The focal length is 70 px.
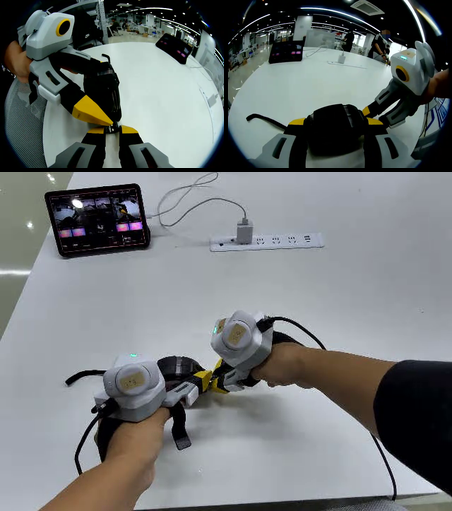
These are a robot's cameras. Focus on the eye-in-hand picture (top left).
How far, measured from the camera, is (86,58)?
13.1 centimetres

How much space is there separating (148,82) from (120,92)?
8.1 cm

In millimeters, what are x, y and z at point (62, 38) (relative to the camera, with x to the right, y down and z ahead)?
(-85, -87, 82)

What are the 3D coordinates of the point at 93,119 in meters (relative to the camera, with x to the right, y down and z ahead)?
(-0.023, 0.035, 0.079)

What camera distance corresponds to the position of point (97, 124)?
0.443 ft

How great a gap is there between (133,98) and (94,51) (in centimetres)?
33.4

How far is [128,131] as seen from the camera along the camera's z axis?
3.18 inches

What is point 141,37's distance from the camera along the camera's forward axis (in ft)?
8.338

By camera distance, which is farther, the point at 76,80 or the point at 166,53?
the point at 166,53

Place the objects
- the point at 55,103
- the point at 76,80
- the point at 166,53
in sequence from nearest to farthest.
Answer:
the point at 55,103, the point at 76,80, the point at 166,53

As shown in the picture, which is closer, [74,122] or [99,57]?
[74,122]

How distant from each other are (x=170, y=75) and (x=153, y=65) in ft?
0.229

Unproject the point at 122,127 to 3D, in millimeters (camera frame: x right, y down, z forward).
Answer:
(14, 53, 93)

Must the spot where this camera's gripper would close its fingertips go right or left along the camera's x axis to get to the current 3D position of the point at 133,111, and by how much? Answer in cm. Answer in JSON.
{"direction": "right", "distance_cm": 3.9}

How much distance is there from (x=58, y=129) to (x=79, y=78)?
170 mm

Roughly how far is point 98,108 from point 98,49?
37.7 cm

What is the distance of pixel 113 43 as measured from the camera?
1.318 ft

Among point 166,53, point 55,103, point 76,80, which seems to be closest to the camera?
point 55,103

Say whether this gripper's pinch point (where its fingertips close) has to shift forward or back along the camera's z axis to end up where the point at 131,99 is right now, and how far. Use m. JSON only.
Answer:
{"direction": "forward", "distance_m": 0.036}

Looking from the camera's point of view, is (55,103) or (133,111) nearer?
(55,103)

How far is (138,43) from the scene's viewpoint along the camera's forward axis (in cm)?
38.4

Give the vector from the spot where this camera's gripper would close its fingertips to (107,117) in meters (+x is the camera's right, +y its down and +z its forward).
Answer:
(-0.011, -0.026, -0.038)

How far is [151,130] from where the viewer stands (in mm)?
113

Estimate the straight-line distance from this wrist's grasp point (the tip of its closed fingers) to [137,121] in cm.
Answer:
4.4

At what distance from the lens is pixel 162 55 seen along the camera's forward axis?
0.918 feet

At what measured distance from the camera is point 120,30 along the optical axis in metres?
3.417

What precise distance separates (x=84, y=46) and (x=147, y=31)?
139.92 inches
